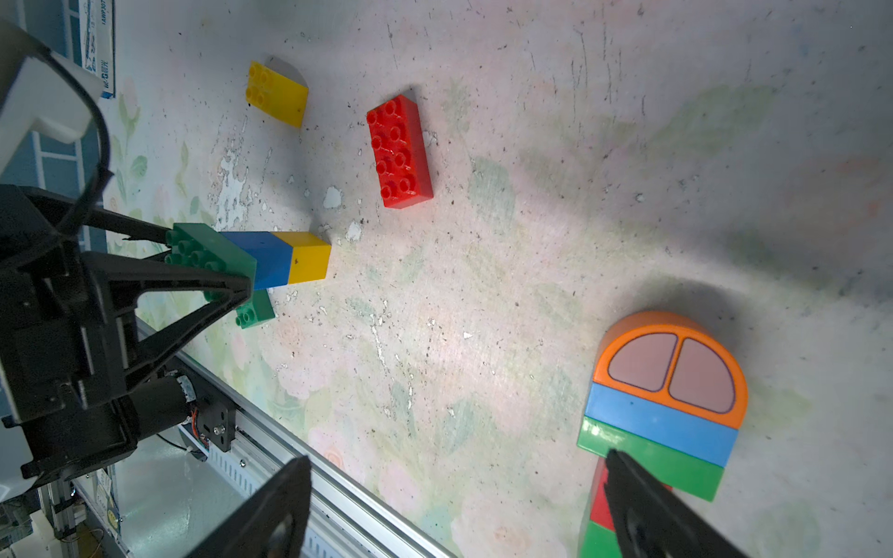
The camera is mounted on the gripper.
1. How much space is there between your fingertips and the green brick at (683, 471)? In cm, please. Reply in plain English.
Distance is 13.3 cm.
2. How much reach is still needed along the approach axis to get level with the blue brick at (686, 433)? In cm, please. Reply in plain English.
4.6 cm more.
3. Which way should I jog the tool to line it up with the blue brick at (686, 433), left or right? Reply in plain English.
Should be right.
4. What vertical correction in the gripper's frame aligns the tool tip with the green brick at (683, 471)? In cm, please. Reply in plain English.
It's 5.7 cm down in the gripper's frame.
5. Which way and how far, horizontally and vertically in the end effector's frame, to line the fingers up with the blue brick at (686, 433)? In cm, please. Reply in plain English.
You'd move 11.4 cm right and 3.9 cm down.
